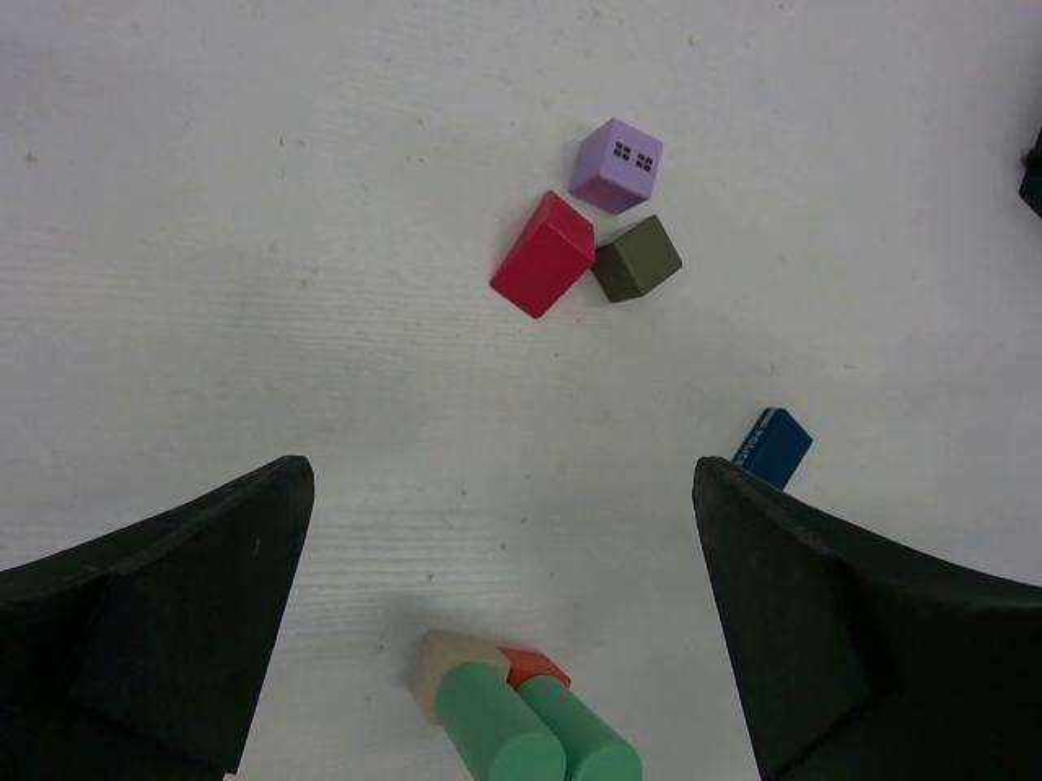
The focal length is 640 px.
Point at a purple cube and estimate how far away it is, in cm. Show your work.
Position in the image: (616, 166)
Edges: (598, 205), (636, 129)
Span in pixels = sqrt((636 - 598)^2 + (205 - 129)^2) = 85 px
Physical span: about 3.8 cm
Distance = focal length * physical span / span in pixels = 640 * 3.8 / 85 = 28.6 cm
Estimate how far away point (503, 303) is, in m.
0.296
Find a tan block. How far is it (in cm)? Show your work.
Position in the image: (446, 650)
Edges: (412, 690), (488, 641)
Span in pixels = sqrt((488 - 412)^2 + (690 - 641)^2) = 90 px
Physical span: about 3.8 cm
Distance = focal length * physical span / span in pixels = 640 * 3.8 / 90 = 27.0 cm
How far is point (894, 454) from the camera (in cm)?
40.2
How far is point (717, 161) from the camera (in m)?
0.348
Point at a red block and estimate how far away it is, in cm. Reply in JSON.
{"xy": [551, 253], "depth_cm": 28.1}
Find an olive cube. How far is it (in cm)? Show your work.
Position in the image: (639, 261)
Edges: (601, 284), (669, 240)
Span in pixels = sqrt((669 - 601)^2 + (284 - 240)^2) = 81 px
Physical span: about 3.8 cm
Distance = focal length * physical span / span in pixels = 640 * 3.8 / 81 = 30.0 cm
